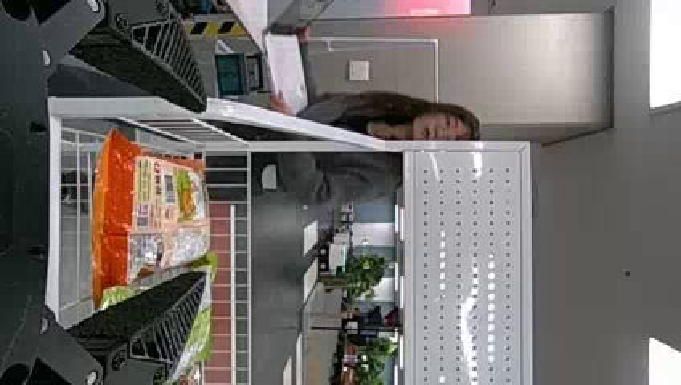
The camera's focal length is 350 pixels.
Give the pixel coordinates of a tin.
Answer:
Not in the image.
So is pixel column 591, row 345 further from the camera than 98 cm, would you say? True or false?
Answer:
True.
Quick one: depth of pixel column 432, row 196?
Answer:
53.9 cm.
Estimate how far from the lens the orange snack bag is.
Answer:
34.0 cm.
